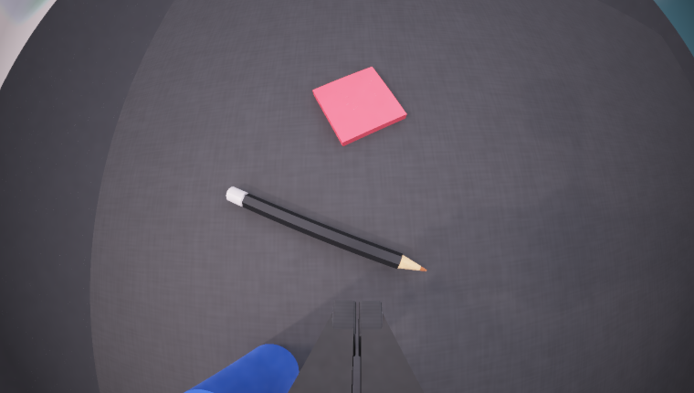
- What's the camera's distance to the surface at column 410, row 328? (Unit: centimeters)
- 16.0 cm
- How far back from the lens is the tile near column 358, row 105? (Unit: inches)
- 7.8 in
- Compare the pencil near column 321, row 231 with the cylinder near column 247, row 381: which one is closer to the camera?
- the cylinder
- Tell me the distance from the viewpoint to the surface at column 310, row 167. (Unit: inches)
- 7.5 in
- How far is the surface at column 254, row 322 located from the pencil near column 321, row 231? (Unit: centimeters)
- 7.5 cm
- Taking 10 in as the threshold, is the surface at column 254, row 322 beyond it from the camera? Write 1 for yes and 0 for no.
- 0
